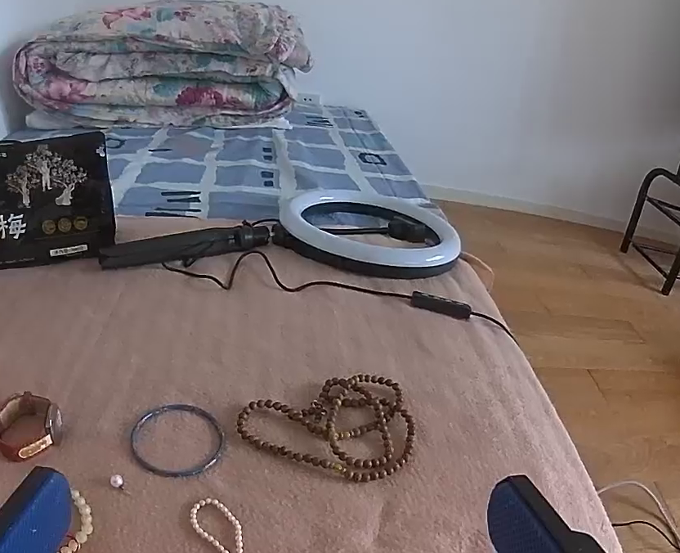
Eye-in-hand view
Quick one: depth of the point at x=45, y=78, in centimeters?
103.0
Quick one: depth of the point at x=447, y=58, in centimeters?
161.9
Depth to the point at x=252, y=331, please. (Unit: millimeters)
474
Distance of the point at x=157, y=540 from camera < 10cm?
Nope
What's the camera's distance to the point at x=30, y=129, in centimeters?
111.1
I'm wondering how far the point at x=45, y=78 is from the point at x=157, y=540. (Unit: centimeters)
118.3
